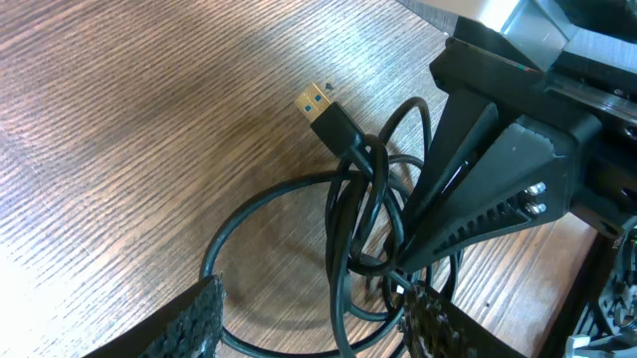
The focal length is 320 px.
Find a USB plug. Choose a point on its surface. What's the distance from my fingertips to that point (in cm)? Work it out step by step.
Where the fingertips would meet: at (316, 294), depth ≈ 9.5 cm
USB plug: at (321, 107), depth ≈ 13.5 cm
Ahead = object depth − fingertip depth = 13.5 − 9.5 = 4.0 cm
Right of the fingertips ≈ 0.2 cm
Down from the fingertips ≈ -6.4 cm
Total distance = √(ahead² + right² + down²) = √(4.0² + 0.2² + (-6.4)²) = 7.5 cm
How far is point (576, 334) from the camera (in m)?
0.338
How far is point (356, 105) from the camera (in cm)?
22.2
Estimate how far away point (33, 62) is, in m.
0.138
